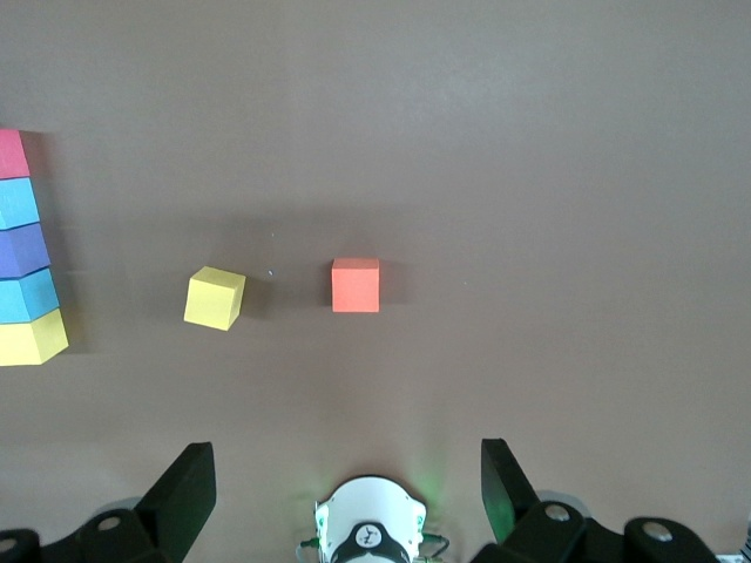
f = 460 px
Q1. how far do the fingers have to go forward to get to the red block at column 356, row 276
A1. 440 millimeters

